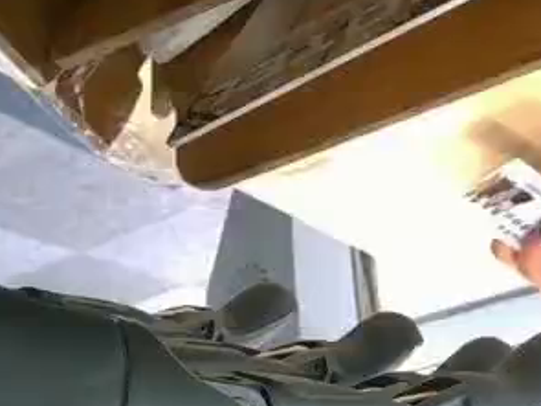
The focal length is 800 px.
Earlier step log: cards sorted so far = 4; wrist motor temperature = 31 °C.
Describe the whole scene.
Dark grey robot fingers stretch along the bottom of the view, with a large brown structure and some clear, shiny material above them. A very bright, pale surface fills much of the middle and right, and a person's fingers hold a white card with dark markings at the right edge. A pale grey surface is on the left, with a grey and white upright shape near the centre.
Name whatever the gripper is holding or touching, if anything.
Nothing that can be seen
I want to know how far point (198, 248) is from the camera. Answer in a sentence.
From the viewpoint of this photo, point (198, 248) is 260.5 centimeters away.
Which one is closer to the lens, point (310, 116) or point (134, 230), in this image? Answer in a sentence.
Looking at point (310, 116) and point (134, 230), what sits nearer the lens is point (310, 116).
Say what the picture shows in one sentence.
The picture shows grey robot fingers below a brown structure and a bright pale surface, with a person's fingers holding a printed white card at the right.
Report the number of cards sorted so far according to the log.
The log says 4 cards have been sorted so far.
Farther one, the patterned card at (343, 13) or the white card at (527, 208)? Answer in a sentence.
Given the patterned card at (343, 13) and the white card at (527, 208), the farther one from the lens is the white card.
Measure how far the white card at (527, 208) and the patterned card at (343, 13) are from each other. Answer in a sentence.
The straight-line distance between the white card at (527, 208) and the patterned card at (343, 13) is 36.4 centimeters.
